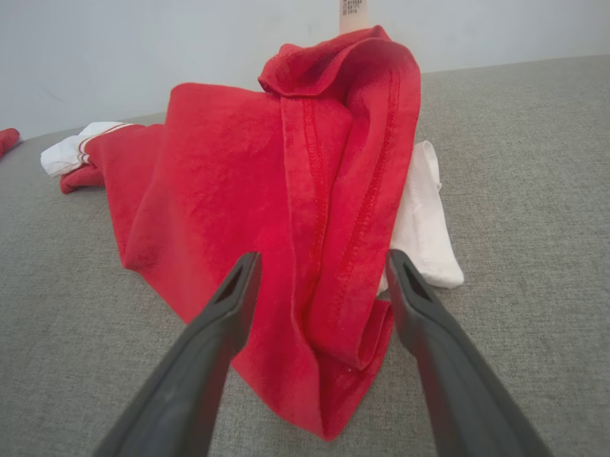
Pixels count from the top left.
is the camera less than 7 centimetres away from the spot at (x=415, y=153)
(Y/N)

N.

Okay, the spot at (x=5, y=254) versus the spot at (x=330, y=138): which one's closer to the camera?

The spot at (x=330, y=138) sits closer.

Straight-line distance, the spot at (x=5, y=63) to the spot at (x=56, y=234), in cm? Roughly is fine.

Estimated: 62 centimetres.

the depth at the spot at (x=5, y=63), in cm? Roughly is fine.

Somewhere near 64 centimetres.

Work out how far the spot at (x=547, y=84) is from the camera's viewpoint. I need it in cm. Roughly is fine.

27 centimetres or so.

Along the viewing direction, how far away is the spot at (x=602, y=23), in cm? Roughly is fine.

The depth is 40 centimetres.

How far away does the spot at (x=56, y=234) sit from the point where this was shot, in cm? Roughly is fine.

26 centimetres.

